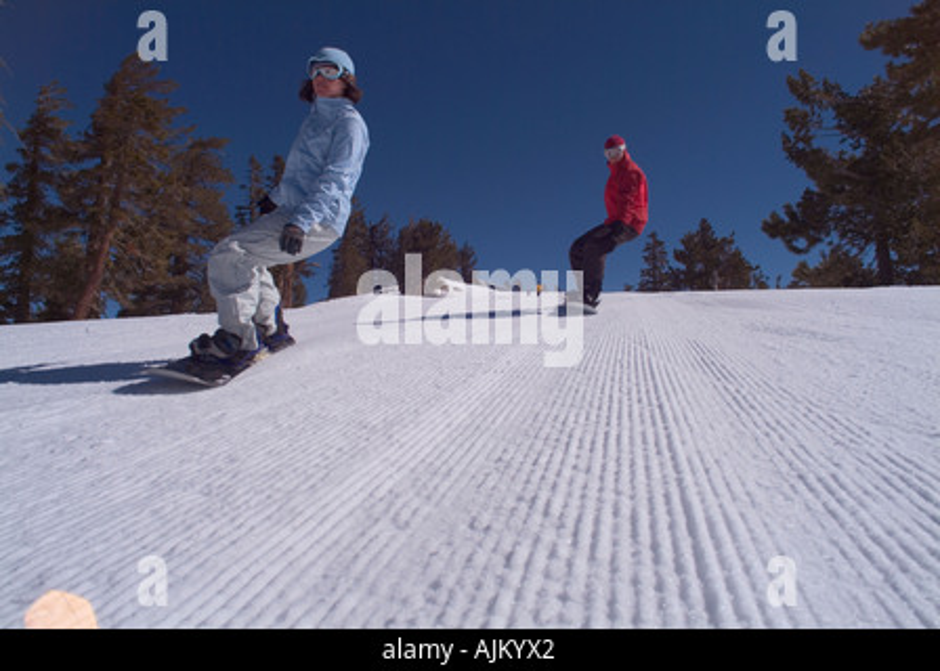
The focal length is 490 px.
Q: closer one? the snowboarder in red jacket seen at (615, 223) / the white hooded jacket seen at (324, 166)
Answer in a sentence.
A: The nearer one is the white hooded jacket.
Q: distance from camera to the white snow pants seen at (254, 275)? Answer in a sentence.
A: The camera is 2.34 meters from the white snow pants seen at (254, 275).
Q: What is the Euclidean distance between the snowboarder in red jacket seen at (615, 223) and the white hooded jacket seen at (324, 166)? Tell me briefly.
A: Close to 2.87 meters.
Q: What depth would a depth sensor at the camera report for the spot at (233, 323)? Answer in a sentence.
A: The depth is 2.26 meters.
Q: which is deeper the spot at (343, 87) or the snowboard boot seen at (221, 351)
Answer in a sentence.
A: I'd go with the spot at (343, 87).
